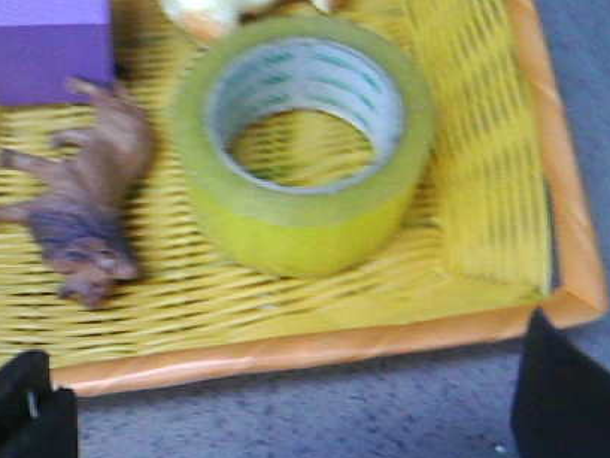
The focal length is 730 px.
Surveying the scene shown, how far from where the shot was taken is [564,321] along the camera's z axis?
10.31 inches

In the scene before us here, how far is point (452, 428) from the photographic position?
0.303 m

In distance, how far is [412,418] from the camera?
0.305 metres

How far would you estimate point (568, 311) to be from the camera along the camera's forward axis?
0.263 metres

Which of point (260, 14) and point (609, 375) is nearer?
point (609, 375)

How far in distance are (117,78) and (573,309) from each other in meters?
0.244

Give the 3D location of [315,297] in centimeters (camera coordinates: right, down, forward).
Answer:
(0.4, 3.0, 32.3)

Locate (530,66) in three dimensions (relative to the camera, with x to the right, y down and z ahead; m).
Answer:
(0.093, -0.067, 0.307)

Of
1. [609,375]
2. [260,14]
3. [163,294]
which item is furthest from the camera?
[260,14]

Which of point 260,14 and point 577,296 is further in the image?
point 260,14

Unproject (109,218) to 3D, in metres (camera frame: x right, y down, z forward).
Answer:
(-0.083, -0.004, 0.310)

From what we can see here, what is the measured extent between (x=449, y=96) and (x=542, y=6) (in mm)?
108

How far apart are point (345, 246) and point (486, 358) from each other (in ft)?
0.253

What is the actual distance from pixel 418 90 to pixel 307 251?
8.5 centimetres

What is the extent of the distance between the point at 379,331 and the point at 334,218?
5.1 cm

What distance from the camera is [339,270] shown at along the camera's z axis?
0.327 m

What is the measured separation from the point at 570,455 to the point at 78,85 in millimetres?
309

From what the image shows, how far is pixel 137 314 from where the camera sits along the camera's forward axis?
315 mm

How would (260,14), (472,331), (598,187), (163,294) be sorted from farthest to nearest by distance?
(260,14) → (598,187) → (163,294) → (472,331)

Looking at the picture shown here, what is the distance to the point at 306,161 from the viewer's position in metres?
0.358

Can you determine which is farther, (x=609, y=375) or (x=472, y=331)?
(x=472, y=331)

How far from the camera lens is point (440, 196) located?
0.344 meters

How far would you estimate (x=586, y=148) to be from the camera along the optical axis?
1.203 feet
